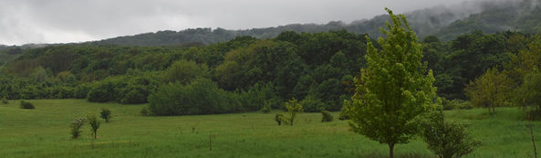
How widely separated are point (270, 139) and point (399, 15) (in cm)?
1637

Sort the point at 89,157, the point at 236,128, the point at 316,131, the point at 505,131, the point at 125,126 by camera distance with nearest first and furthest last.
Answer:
the point at 89,157
the point at 505,131
the point at 316,131
the point at 236,128
the point at 125,126

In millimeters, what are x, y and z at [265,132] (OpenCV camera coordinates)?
(-523, 5233, 41199)

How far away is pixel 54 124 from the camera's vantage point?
69.5 m

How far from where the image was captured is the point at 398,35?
22777mm

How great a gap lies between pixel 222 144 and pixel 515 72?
45.9 m

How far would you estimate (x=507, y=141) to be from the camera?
29.8m

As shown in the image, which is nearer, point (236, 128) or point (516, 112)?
point (516, 112)

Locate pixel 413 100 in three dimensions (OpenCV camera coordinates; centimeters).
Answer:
(724, 106, 2135)

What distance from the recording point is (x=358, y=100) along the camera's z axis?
23.7 metres

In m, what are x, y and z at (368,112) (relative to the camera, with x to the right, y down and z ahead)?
(5.37, 1.86, 23.25)

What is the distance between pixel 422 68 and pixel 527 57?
125 ft

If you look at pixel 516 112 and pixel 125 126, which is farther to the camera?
pixel 125 126

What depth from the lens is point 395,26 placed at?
22.9 m

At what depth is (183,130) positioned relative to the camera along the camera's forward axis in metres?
54.0

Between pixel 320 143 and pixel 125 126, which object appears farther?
pixel 125 126

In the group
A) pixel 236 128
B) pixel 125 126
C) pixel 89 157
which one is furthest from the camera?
pixel 125 126

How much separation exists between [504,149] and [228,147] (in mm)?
18428

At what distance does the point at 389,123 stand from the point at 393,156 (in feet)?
9.99

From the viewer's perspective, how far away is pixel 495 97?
52.0 metres

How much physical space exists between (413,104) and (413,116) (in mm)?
642

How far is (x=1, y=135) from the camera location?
5061 centimetres

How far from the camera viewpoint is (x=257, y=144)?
31991 millimetres
